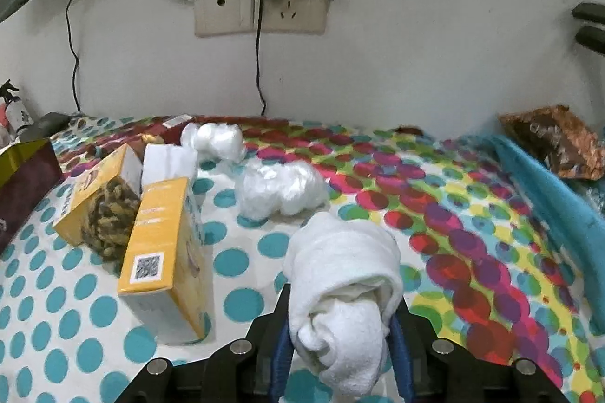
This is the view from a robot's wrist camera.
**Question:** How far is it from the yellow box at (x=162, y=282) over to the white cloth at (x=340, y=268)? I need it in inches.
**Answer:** 3.1

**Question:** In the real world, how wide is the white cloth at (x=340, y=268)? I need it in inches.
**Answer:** 1.4

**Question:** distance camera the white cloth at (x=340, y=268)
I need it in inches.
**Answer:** 3.6

